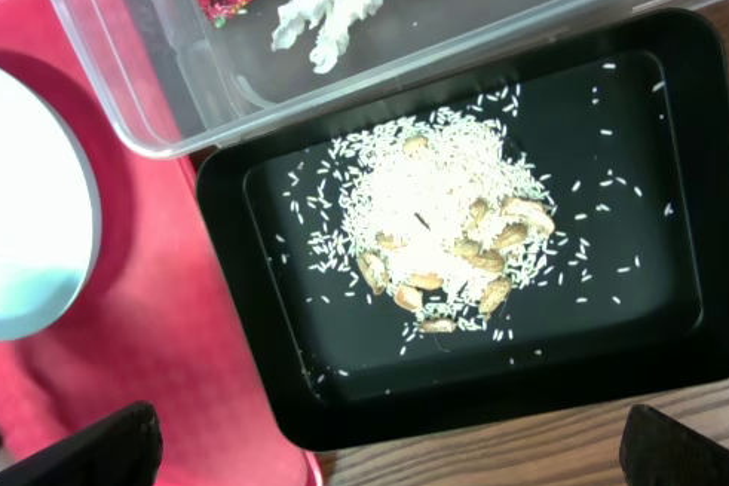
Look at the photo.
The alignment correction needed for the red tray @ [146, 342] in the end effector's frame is 17.0 cm left and 12.4 cm down.
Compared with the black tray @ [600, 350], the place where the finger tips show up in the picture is lower.
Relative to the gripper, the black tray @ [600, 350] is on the right.
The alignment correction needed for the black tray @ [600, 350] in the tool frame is 12.5 cm right and 10.3 cm down.
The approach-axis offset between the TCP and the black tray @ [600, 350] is 16.7 cm.
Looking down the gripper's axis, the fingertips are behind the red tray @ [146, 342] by 20.2 cm.
